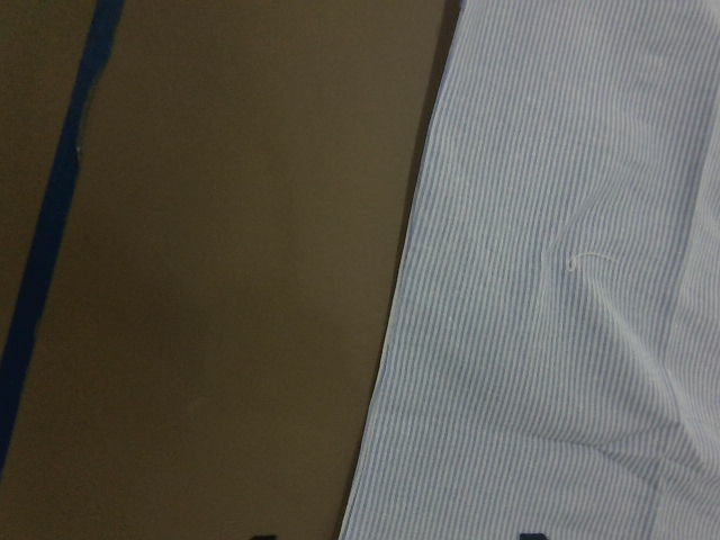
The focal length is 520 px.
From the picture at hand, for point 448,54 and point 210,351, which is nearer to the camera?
point 210,351

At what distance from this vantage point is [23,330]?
192mm

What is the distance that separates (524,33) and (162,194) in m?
0.170

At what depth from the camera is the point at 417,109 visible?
0.223m

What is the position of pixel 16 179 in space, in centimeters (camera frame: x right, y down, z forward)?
(-12.9, -3.5, 19.5)

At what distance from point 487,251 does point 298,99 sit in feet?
0.332

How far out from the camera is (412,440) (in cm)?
21.4

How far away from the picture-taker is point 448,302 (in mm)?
219

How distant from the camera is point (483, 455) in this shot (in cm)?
22.0

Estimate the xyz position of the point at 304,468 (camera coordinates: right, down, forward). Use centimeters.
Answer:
(-2.2, 7.7, 20.7)

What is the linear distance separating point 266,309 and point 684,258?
19.0cm

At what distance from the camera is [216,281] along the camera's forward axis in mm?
205

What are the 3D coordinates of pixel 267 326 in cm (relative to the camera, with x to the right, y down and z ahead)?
(-3.7, 2.1, 20.7)

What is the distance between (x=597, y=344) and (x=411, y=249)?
9.3cm

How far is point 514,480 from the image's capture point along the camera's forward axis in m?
0.221

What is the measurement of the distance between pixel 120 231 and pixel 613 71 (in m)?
0.224

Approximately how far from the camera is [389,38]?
0.730 feet

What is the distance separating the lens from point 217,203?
0.206m

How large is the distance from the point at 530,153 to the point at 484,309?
0.238ft

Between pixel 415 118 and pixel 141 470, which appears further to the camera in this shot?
pixel 415 118

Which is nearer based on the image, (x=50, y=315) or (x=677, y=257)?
(x=50, y=315)
